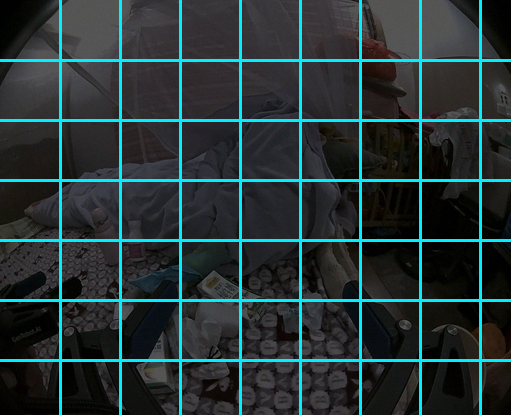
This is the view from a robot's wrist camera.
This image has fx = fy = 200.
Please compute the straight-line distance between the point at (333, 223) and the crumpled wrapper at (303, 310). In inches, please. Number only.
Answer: 6.9
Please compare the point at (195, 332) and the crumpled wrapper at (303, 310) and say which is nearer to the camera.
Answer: point at (195, 332)
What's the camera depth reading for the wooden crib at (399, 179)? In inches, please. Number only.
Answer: 34.4
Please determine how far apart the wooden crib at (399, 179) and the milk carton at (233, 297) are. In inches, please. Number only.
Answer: 42.7
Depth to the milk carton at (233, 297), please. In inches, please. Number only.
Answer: 11.8
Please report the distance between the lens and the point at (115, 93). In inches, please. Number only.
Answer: 11.1
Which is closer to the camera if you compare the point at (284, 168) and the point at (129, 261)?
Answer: point at (284, 168)
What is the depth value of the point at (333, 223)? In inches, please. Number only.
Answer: 14.1
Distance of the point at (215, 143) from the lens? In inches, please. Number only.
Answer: 21.2
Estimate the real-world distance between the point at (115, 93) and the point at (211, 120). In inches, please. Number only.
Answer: 10.9
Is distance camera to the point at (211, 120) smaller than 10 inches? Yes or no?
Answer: no
